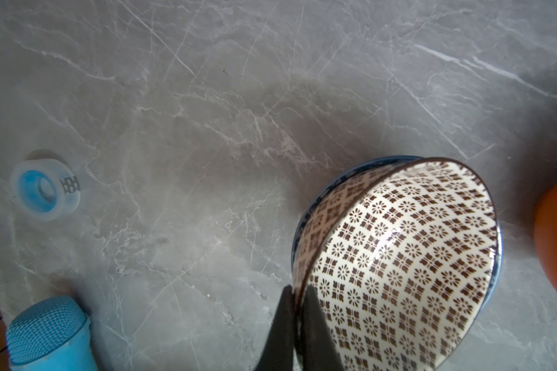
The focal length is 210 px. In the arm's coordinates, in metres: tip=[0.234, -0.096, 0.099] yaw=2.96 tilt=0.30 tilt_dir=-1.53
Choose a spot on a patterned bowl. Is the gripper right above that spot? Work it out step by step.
Patterned bowl: at (399, 269)
Spot straight below the gripper: (307, 220)
Offset right in the picture ≈ 0.067 m
Offset up in the picture ≈ -0.022 m
Picture right, in the arm's axes = (cos(yaw), sin(yaw)) = (cos(2.96), sin(2.96)) = (-0.984, 0.181)
Picture up, in the arm's axes = (-sin(yaw), cos(yaw)) = (-0.181, -0.984)
Move = offset right × picture right + offset up × picture up = 0.067 × (-0.984, 0.181) + (-0.022) × (-0.181, -0.984) = (-0.062, 0.034) m
Target = tip + move = (0.234, -0.096) + (-0.062, 0.034) = (0.172, -0.062) m
Length of the move = √((-0.062)² + 0.034²) = 0.071 m
Lined up (within 0.02 m)? 0.071 ≥ 0.02, so no
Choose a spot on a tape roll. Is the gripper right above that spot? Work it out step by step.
Tape roll: at (45, 188)
Spot straight below the gripper: (307, 220)
Offset right in the picture ≈ -0.227 m
Offset up in the picture ≈ 0.024 m
Picture right, in the arm's axes = (cos(yaw), sin(yaw)) = (cos(2.96), sin(2.96)) = (-0.984, 0.181)
Picture up, in the arm's axes = (-sin(yaw), cos(yaw)) = (-0.181, -0.984)
Move = offset right × picture right + offset up × picture up = -0.227 × (-0.984, 0.181) + 0.024 × (-0.181, -0.984) = (0.219, -0.065) m
Target = tip + move = (0.234, -0.096) + (0.219, -0.065) = (0.453, -0.161) m
Length of the move = √(0.219² + (-0.065)²) = 0.228 m
Lined up (within 0.02 m)? 0.228 ≥ 0.02, so no
